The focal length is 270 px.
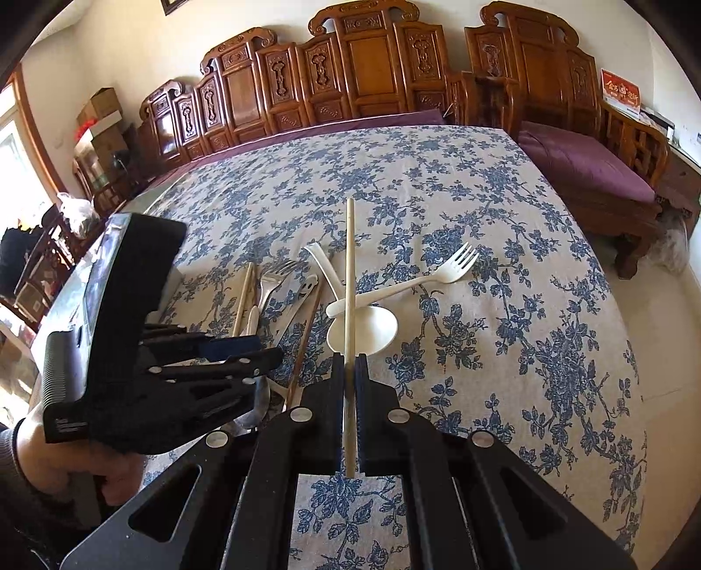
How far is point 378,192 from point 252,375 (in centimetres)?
30.2

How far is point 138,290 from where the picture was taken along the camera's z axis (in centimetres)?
8.3

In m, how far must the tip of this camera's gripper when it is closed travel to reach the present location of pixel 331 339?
0.089

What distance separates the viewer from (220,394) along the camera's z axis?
116mm

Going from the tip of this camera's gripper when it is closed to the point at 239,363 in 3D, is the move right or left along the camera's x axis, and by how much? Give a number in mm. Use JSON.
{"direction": "left", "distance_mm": 71}

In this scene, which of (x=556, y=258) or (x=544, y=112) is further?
(x=544, y=112)

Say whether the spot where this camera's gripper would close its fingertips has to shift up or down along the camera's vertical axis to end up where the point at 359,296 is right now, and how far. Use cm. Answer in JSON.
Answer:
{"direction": "up", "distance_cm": 3.6}

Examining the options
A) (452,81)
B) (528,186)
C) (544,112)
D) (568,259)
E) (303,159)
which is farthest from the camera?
(544,112)

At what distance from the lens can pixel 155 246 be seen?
86 mm

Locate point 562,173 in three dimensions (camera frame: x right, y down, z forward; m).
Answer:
(0.610, -0.348, 0.529)

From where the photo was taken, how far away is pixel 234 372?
0.474ft

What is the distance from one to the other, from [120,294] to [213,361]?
118 mm

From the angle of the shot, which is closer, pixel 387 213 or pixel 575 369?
pixel 575 369

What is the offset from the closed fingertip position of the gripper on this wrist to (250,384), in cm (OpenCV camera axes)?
(-5.6, 1.3, 0.9)

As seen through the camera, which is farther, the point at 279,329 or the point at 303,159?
the point at 303,159

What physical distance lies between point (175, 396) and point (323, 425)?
72mm

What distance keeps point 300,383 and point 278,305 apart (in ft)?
0.292

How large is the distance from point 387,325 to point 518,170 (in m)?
0.373

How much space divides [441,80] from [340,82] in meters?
0.466

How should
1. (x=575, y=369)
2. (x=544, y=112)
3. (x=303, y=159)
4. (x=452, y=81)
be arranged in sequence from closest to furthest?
(x=575, y=369) → (x=303, y=159) → (x=452, y=81) → (x=544, y=112)

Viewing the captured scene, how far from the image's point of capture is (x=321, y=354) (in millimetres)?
220

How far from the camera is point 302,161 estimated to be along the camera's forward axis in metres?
0.506

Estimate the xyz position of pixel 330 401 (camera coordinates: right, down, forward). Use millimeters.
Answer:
(-7, 37, 89)

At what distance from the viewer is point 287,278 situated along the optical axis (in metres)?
0.286

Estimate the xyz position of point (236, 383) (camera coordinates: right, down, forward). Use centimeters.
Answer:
(-6.2, 4.8, 13.4)

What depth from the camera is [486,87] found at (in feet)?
1.855

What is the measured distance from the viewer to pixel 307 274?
0.932 feet
